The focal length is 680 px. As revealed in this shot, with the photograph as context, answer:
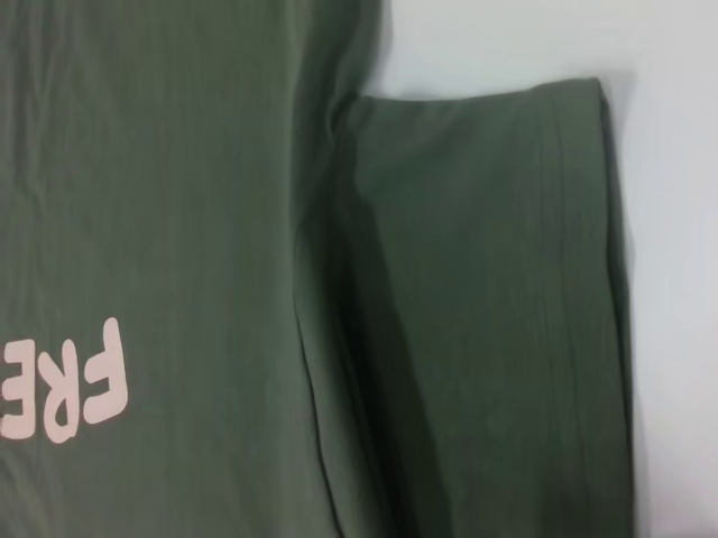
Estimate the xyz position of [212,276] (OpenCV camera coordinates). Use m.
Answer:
(-0.066, 0.002, 0.296)

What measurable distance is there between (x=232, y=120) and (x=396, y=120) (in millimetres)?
91

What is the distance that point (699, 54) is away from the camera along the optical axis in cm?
19.3

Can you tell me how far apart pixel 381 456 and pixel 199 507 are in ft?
0.319

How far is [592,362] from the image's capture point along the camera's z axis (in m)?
0.201

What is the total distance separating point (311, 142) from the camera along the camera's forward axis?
248 mm

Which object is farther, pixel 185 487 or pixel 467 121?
pixel 185 487

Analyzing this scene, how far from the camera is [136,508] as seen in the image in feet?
1.015

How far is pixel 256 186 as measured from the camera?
0.941 feet

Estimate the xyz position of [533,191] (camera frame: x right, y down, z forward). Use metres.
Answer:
(0.053, -0.025, 0.215)

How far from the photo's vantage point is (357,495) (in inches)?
8.96

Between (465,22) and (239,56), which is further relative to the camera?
(239,56)

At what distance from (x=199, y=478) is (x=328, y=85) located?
0.169m

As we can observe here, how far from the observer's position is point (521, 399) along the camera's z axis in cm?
21.2

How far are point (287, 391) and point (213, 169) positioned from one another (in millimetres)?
108

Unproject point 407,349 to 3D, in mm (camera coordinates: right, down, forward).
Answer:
(15, 27, 234)

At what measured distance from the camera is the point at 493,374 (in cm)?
21.7

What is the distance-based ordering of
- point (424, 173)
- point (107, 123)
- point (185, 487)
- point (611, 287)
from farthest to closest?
point (107, 123), point (185, 487), point (424, 173), point (611, 287)

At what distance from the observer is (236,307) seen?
11.25 inches

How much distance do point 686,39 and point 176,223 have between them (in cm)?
21.9

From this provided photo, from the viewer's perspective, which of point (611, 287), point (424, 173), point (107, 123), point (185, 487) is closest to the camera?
point (611, 287)

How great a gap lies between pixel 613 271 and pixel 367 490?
10.5 centimetres

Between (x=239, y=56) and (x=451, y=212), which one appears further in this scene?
(x=239, y=56)
